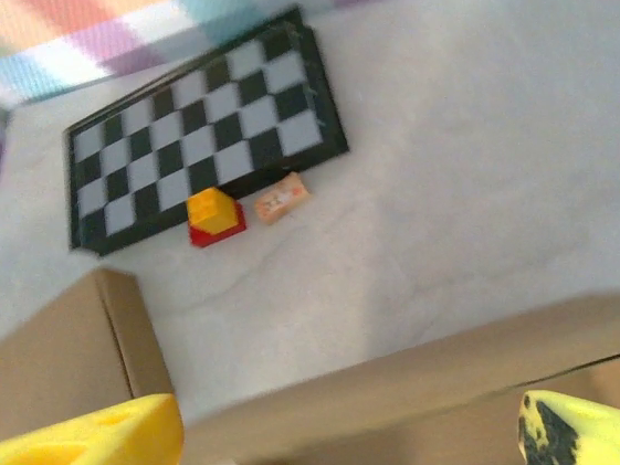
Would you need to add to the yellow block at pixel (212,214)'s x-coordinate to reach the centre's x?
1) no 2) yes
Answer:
2
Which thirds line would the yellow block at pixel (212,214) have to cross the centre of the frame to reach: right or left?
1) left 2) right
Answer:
2
